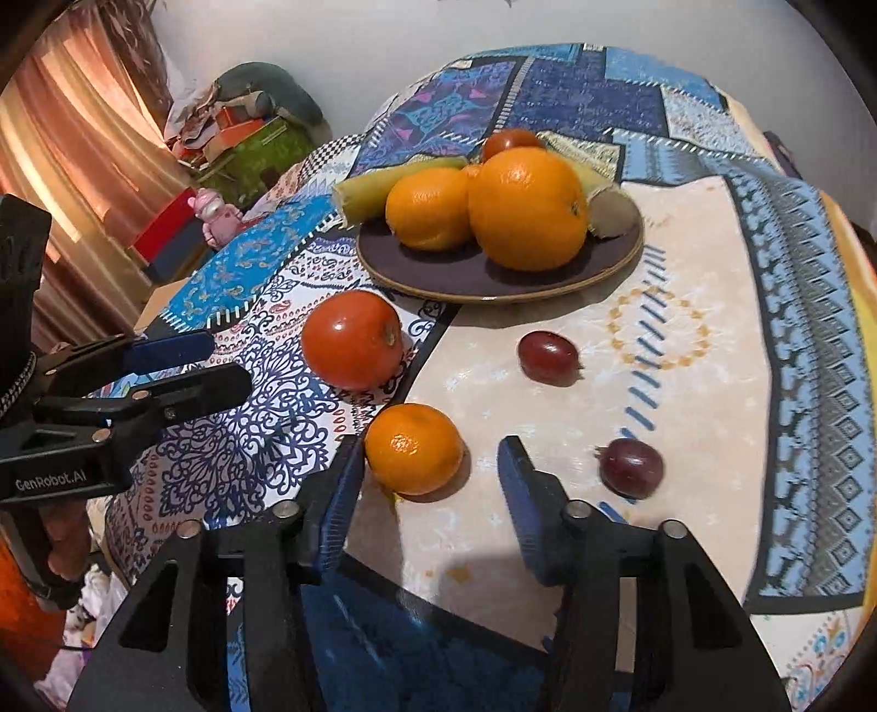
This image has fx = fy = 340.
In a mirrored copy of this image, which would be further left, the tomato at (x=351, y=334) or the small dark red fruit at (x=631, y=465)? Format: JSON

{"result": "the small dark red fruit"}

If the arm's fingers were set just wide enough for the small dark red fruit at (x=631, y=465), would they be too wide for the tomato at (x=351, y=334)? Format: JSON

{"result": "no"}

